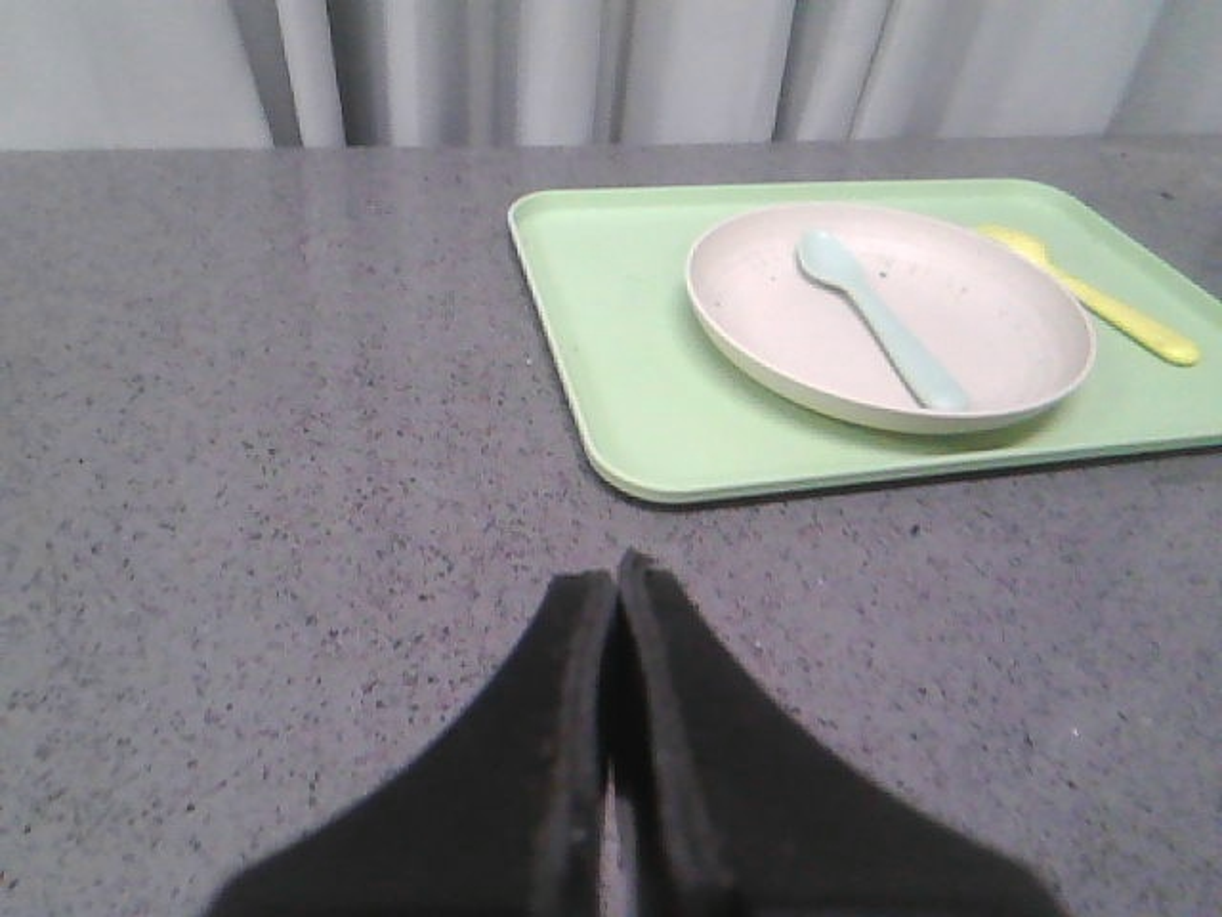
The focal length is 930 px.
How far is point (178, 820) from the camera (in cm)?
25.9
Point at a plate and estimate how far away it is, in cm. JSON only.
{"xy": [1003, 325], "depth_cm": 49.0}
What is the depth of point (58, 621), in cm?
30.7
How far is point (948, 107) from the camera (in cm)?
73.5
